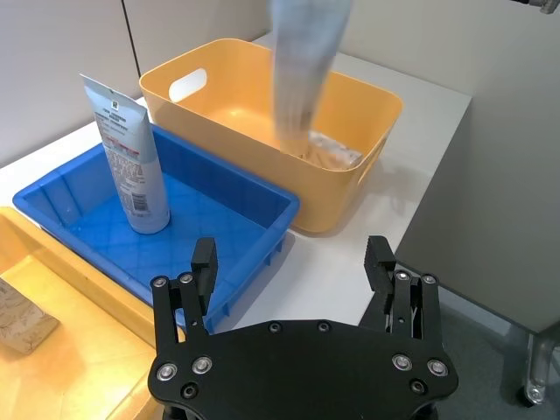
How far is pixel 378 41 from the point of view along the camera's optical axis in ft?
2.748

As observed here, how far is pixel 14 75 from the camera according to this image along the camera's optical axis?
40.2cm

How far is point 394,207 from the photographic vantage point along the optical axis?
50.0 cm

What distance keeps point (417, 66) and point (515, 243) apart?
612 millimetres

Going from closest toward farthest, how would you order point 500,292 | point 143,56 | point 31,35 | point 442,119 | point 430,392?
1. point 430,392
2. point 31,35
3. point 143,56
4. point 442,119
5. point 500,292

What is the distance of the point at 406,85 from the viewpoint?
79.2 cm

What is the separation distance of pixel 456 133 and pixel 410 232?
415 millimetres

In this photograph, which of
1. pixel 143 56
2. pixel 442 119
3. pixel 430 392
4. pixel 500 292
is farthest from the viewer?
pixel 500 292

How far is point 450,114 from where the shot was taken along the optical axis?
71.6cm

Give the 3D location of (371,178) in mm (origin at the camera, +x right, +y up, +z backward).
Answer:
(145, 51, -542)

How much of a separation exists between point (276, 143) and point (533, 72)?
59.9cm

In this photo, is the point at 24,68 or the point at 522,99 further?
the point at 522,99

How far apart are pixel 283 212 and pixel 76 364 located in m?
0.245

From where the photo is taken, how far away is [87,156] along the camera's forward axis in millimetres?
393

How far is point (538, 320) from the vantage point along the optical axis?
3.838ft

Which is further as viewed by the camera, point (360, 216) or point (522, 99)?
point (522, 99)

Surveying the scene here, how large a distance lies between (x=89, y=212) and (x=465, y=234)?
1062 mm

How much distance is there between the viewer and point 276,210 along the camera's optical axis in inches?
16.04

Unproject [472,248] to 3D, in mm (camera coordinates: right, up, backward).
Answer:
(628, -122, -1113)

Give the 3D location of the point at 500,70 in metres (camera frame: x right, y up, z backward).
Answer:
(0.485, 0.307, -0.745)

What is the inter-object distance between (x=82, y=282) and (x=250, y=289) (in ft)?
0.554

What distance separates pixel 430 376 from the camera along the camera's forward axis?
109 millimetres

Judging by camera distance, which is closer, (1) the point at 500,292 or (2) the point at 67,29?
(2) the point at 67,29
